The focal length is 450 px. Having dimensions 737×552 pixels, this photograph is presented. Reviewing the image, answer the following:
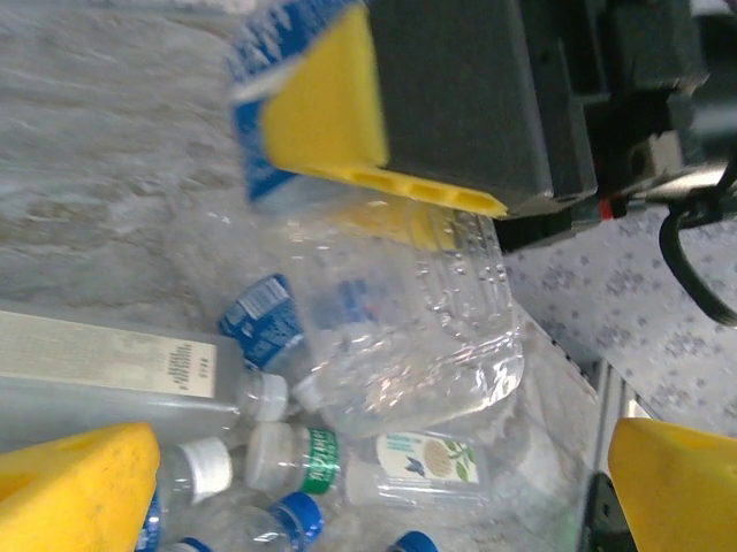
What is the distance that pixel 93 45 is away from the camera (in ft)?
1.404

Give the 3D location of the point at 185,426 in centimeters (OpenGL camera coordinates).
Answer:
(-10.1, -8.0, -24.1)

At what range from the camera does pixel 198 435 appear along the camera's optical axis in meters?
0.247

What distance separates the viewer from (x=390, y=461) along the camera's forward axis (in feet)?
0.935

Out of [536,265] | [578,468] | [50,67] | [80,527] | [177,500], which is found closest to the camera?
[80,527]

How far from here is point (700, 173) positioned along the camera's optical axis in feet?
0.404

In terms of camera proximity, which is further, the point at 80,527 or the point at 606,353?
the point at 606,353

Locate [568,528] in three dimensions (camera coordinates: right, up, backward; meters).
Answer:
(0.185, -0.240, -0.425)

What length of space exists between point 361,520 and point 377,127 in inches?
11.71

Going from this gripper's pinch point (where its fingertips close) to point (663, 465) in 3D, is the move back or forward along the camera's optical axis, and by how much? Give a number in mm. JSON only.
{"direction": "back", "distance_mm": 19}

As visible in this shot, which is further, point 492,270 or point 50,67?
point 50,67

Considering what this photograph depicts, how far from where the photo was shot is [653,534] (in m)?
0.078

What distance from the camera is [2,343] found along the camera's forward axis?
0.203 meters

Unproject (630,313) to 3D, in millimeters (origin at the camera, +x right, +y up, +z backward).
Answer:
(355, -51, -622)

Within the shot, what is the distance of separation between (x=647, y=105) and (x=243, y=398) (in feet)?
0.780

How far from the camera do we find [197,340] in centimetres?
26.1

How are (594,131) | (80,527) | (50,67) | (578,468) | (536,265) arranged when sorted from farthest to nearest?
(536,265)
(578,468)
(50,67)
(594,131)
(80,527)

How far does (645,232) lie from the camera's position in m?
0.572

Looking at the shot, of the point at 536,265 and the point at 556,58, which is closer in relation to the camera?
the point at 556,58

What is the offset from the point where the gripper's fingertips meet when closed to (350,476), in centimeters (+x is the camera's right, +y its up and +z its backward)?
(-1.8, -10.6, -22.4)

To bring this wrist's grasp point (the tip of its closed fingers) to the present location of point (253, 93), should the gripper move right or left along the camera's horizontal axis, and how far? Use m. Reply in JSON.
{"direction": "left", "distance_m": 0.034}

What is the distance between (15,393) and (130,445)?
0.527 feet

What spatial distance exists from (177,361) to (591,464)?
467 millimetres

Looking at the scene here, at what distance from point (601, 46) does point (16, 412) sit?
10.48 inches

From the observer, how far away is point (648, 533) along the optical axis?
0.080 metres

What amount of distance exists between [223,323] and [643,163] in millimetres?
265

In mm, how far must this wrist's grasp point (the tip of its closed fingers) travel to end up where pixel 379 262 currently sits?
49
